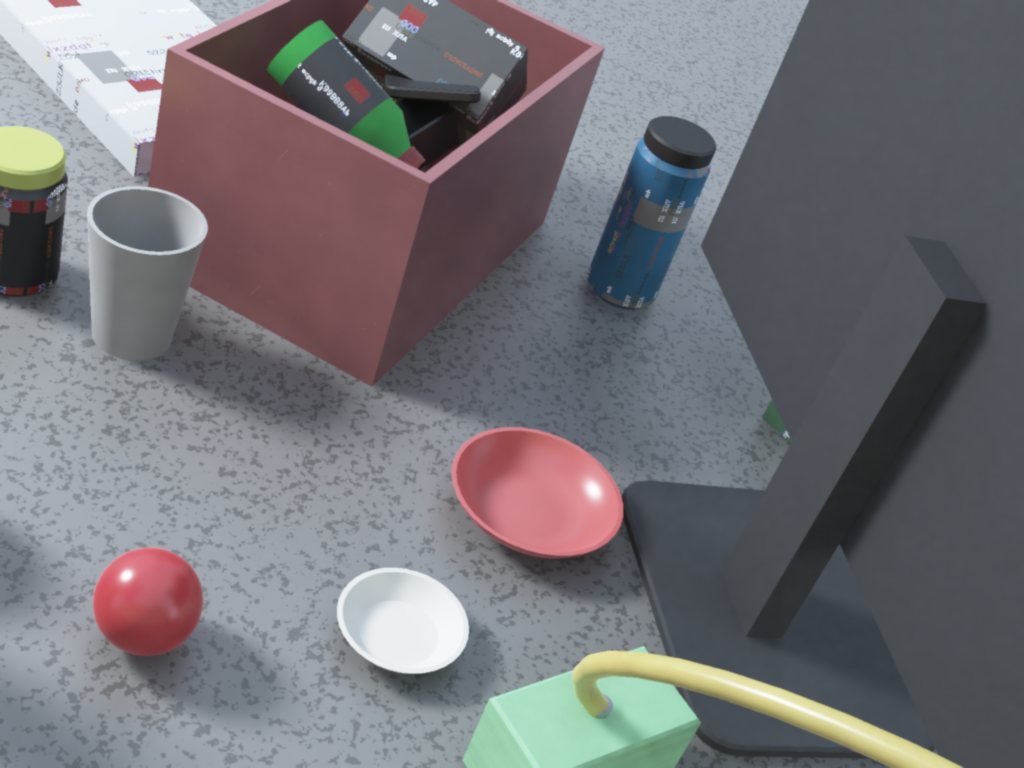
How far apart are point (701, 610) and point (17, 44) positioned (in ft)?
2.455

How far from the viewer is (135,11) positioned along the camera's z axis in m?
1.216

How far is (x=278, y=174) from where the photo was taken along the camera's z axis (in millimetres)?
908

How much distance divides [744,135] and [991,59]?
28.45 inches

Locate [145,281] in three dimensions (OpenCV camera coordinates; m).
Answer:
(-0.230, -0.064, 0.864)

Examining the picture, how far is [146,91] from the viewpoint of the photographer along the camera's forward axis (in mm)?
1119

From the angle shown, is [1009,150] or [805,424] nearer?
[1009,150]

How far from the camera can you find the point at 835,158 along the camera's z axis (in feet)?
2.852

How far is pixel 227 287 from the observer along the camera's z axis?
975mm

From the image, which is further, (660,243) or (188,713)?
(660,243)

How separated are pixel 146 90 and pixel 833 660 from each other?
69.5 cm

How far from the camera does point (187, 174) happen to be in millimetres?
941

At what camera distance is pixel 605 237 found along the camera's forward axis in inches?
43.52

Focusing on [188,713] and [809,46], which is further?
[809,46]

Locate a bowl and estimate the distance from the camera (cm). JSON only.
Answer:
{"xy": [402, 620], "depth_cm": 80.3}

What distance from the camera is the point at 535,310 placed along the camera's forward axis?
1091 mm

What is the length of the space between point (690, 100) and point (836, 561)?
68.0cm

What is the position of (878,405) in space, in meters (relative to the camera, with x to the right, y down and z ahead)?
(0.199, 0.012, 0.749)

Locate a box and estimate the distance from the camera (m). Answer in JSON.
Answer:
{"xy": [441, 55], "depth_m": 1.016}
